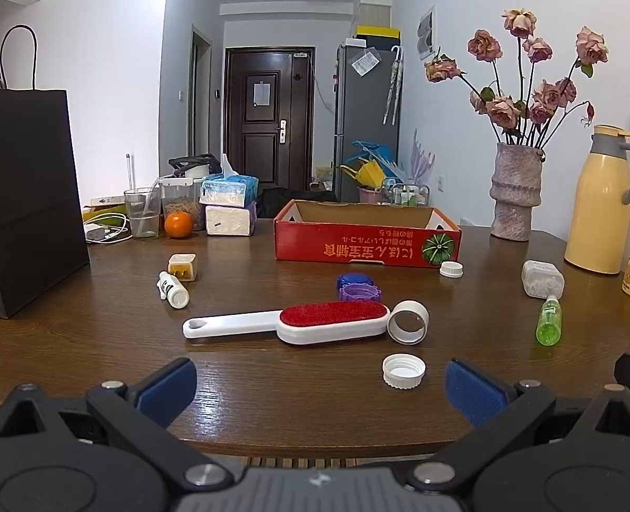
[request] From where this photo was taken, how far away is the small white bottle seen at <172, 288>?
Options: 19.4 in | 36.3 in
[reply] 19.4 in
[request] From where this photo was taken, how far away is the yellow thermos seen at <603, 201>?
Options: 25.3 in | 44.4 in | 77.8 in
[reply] 25.3 in
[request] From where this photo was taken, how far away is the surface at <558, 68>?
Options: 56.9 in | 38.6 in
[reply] 38.6 in
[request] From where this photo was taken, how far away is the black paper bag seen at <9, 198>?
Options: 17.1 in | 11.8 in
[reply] 17.1 in
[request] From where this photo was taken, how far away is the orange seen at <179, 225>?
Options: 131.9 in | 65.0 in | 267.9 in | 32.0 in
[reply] 32.0 in
